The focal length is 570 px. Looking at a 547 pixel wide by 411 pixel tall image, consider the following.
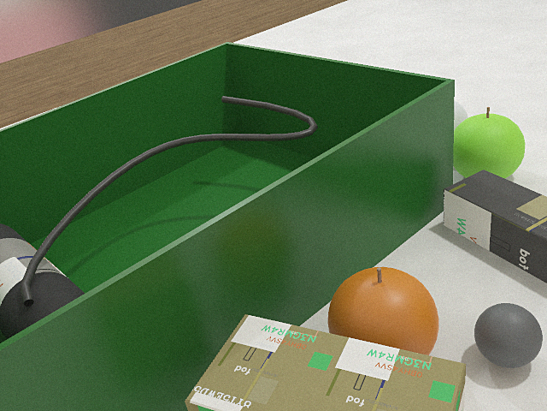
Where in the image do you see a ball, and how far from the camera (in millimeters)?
(508, 335), 340 millimeters

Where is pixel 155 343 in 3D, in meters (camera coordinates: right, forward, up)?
(-0.068, 0.330, -0.080)

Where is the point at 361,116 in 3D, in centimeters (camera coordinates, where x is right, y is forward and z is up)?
(8.6, 55.6, 8.6)

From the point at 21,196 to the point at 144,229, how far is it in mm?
121

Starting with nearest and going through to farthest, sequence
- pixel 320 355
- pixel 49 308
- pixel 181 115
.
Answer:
pixel 320 355 → pixel 49 308 → pixel 181 115

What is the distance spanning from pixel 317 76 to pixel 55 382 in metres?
0.392

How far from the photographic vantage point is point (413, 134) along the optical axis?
1.469ft

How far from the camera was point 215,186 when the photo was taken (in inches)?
24.35

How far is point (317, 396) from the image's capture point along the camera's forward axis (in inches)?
10.81

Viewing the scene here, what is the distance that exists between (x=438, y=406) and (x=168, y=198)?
0.410m

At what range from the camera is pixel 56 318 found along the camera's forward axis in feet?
0.922

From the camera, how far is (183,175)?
0.653 metres

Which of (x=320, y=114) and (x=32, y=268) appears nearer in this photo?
(x=32, y=268)

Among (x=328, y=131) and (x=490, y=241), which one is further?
(x=328, y=131)

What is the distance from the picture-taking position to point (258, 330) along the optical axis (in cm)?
31.9

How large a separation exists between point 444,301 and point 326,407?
0.184 meters

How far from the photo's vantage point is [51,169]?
1.853ft

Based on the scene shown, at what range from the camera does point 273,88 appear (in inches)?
25.05
